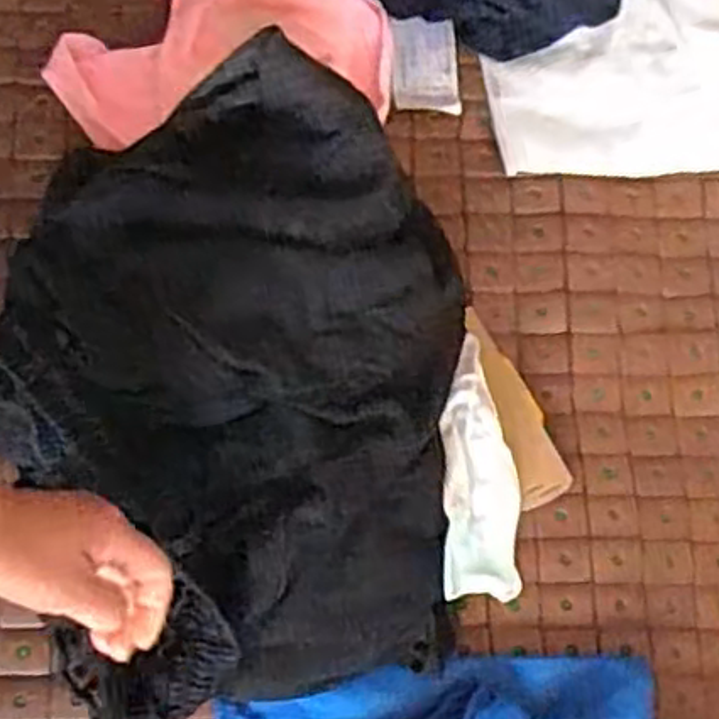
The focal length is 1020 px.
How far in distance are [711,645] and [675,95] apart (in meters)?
0.42

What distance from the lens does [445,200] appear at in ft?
2.65

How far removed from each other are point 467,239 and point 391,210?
173mm

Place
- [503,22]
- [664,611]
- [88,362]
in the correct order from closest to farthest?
[88,362], [664,611], [503,22]

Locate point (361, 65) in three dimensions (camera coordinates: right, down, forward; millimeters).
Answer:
(0, -223, 798)

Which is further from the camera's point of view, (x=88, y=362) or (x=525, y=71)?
(x=525, y=71)

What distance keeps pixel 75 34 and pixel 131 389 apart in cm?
32.7

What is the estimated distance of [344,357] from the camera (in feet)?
2.13

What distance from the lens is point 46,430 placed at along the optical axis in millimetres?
608

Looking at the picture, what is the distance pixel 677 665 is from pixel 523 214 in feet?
1.16

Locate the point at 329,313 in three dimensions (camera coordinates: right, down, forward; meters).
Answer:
(-0.020, -0.028, 0.641)

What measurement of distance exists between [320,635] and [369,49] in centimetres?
44.8

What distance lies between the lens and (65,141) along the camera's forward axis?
2.526ft

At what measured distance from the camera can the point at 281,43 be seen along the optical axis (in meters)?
0.64

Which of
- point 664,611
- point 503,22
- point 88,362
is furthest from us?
point 503,22

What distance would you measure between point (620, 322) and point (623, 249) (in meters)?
0.06

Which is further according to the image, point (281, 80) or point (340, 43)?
point (340, 43)

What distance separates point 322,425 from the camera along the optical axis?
0.65m

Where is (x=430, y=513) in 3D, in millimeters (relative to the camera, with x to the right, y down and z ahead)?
(45, 100, 658)

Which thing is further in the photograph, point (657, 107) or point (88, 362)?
point (657, 107)

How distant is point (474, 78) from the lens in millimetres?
832

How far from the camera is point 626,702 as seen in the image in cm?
68.1

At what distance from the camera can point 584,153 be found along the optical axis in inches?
32.44
